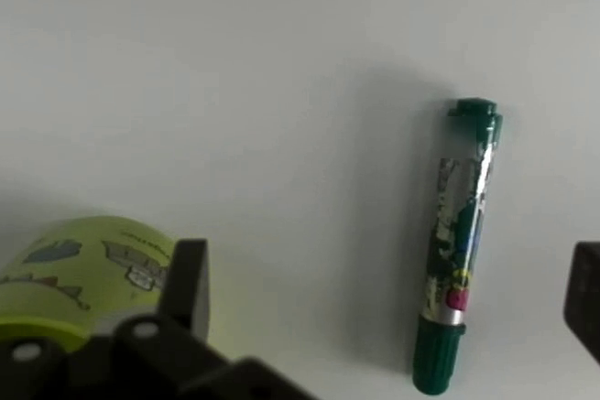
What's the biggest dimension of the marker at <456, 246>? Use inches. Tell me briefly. Around 4.8in, longest side.
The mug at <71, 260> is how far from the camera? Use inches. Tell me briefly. Maybe 8.4in.
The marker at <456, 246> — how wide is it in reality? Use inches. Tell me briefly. Around 0.7in, I'd say.
